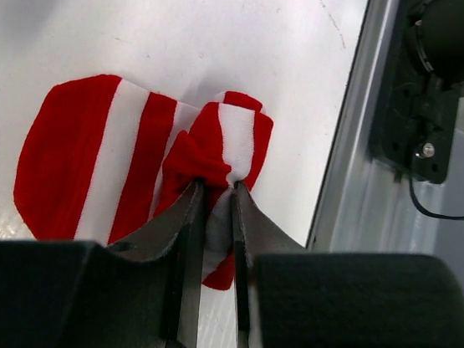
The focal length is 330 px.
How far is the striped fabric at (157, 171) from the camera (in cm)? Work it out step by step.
True size ≈ 8.9 cm
Edge pixels: (26, 137), (230, 191)
Size in the image = sqrt((230 - 26)^2 + (191 - 137)^2) = 211 px
Depth = focal length * true size / size in the image = 330 * 8.9 / 211 = 13.9 cm
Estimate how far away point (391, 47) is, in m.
0.231
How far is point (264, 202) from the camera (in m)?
0.186
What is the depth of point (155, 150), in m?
0.155
